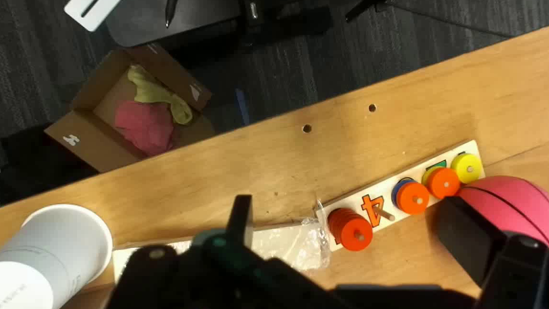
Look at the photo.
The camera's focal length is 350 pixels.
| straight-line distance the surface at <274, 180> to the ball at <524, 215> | 0.250 m. |
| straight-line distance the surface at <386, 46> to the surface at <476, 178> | 1.044 m. |
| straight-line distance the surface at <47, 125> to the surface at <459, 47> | 1.529 m. |
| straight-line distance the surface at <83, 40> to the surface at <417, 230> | 1.153 m. |
